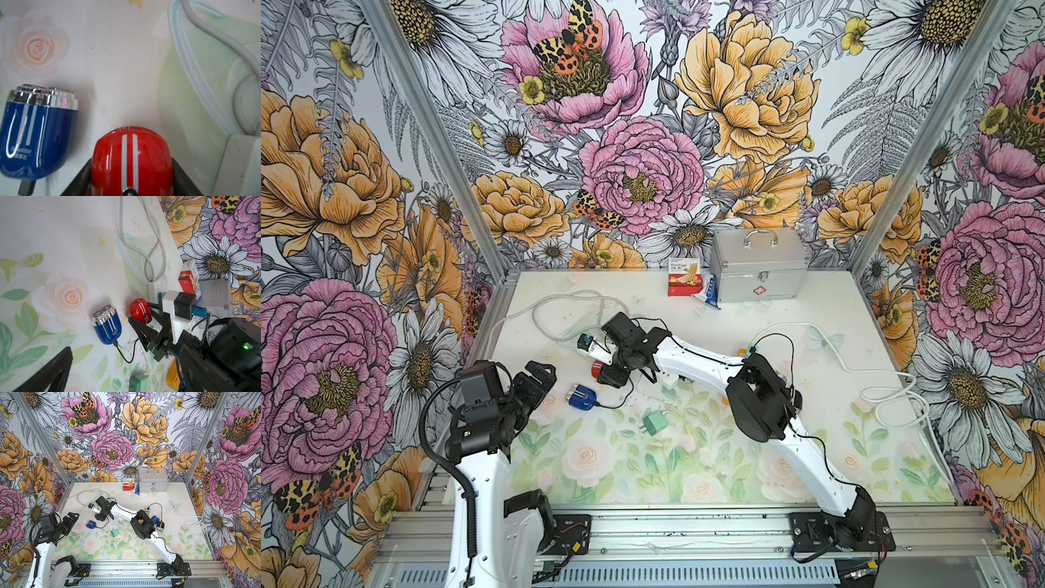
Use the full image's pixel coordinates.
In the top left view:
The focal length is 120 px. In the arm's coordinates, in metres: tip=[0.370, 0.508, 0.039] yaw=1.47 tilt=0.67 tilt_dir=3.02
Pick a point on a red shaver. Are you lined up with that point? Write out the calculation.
Red shaver: at (130, 155)
Spot straight below the gripper: (132, 163)
Gap right in the picture ~ -0.001 m
Gap up in the picture ~ 0.012 m
Picture right, in the arm's axes = (cos(yaw), sin(yaw)) = (cos(1.47), sin(1.47)) = (0.101, 0.995)
Picture up, in the arm's axes = (-sin(yaw), cos(yaw)) = (-0.995, 0.101)
Move = gap right * picture right + gap up * picture up = -0.001 * (0.101, 0.995) + 0.012 * (-0.995, 0.101) = (-0.012, 0.000) m
Goal = tip + move = (0.370, 0.508) + (-0.012, 0.000) = (0.358, 0.508) m
Distance to move = sqrt((-0.012)**2 + 0.000**2) = 0.012 m
Lined up (within 0.02 m)? 0.012 < 0.02, so yes
